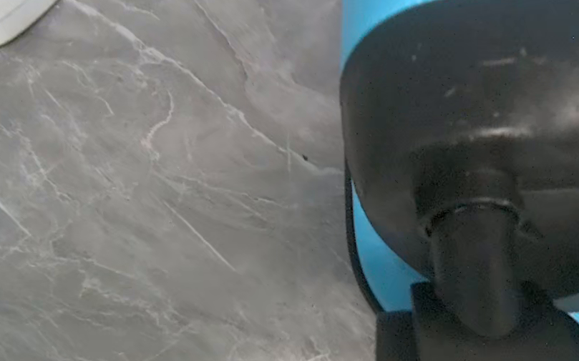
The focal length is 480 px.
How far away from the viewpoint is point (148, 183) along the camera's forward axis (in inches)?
13.15

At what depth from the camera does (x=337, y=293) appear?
28.0 centimetres

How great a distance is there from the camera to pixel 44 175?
1.147ft

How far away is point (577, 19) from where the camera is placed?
7.6 centimetres

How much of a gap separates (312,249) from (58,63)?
0.221 m

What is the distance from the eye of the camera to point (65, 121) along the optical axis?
36.5 cm

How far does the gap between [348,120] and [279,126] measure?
24.5 cm

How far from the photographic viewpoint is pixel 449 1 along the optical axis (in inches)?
3.30

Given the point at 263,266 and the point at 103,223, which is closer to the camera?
the point at 263,266

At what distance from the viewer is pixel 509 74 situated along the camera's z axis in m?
0.077

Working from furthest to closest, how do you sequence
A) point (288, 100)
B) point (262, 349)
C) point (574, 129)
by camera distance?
point (288, 100), point (262, 349), point (574, 129)

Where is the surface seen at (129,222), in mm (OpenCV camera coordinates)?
(-92, 26, 324)

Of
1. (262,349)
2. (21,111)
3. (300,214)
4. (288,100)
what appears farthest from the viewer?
(21,111)

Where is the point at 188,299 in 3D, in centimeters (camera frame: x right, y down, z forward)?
(-5.4, 6.5, 29.6)

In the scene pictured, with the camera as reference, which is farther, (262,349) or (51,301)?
(51,301)

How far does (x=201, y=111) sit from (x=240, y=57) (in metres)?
0.047

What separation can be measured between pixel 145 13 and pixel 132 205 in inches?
5.66

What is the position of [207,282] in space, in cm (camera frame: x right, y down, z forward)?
(-4.4, 5.7, 29.9)

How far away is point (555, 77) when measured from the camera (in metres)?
0.075

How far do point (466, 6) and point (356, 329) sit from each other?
21.6 cm

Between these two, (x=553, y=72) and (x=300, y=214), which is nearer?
(x=553, y=72)

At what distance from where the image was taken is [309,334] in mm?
274

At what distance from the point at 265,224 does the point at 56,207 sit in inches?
5.01
